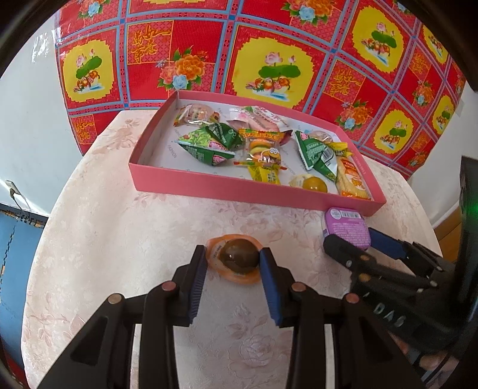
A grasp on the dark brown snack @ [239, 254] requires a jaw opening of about 2.5 centimetres.
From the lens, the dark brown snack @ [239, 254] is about 11.3 centimetres away.
